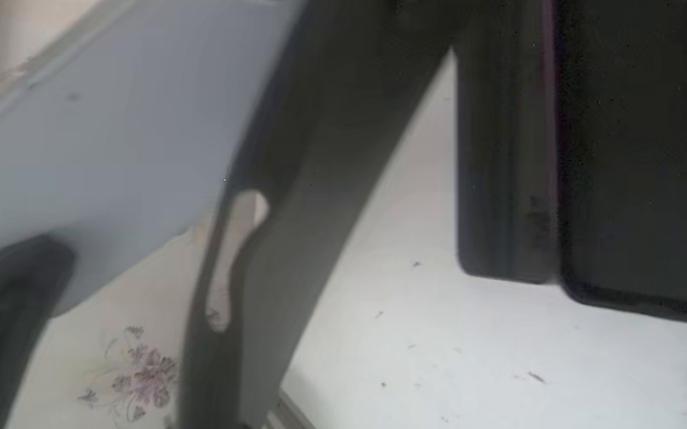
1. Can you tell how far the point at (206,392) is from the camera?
approximately 7.7cm
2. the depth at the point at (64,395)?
approximately 71.2cm
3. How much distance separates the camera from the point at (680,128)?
approximately 23.6cm
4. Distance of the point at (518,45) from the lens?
approximately 30.5cm
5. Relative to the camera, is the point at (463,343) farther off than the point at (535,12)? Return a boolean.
true
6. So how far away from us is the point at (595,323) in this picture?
approximately 27.3cm
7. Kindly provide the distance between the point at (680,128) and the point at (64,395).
approximately 71.7cm
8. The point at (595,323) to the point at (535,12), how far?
approximately 13.2cm
